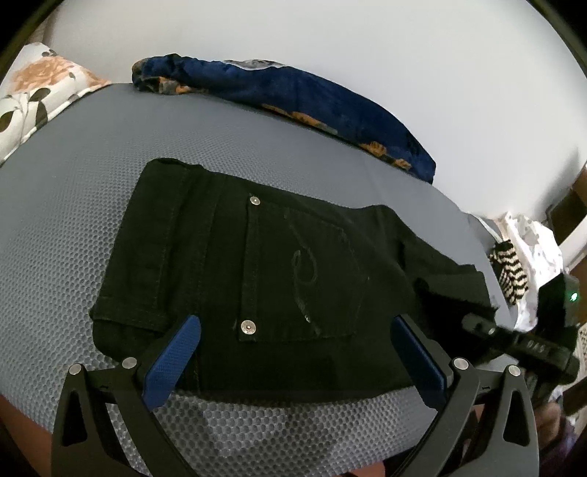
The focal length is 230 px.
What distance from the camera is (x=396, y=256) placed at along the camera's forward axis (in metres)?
0.266

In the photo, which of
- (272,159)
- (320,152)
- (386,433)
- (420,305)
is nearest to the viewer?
(386,433)

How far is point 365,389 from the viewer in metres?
0.156

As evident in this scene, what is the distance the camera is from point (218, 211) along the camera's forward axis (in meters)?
0.171

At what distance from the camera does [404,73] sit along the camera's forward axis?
0.407 meters

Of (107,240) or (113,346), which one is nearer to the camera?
(113,346)

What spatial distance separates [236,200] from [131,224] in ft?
0.307

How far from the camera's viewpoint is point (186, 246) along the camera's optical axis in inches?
5.51

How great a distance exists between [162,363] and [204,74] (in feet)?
1.634

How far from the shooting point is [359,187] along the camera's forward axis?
1.209ft

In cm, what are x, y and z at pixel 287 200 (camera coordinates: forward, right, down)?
(22.9, -0.7, -4.9)

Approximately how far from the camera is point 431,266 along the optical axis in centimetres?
29.1

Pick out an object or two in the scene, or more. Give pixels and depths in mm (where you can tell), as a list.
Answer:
- black denim pants [256,279]: 160 mm
- honeycomb mesh texture [91,176]

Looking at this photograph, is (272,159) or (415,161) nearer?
(272,159)

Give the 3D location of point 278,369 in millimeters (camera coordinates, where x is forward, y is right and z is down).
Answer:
(135, -11, 80)

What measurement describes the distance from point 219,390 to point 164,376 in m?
0.058

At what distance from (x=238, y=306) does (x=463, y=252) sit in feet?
1.769

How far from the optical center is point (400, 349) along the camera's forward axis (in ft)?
0.302
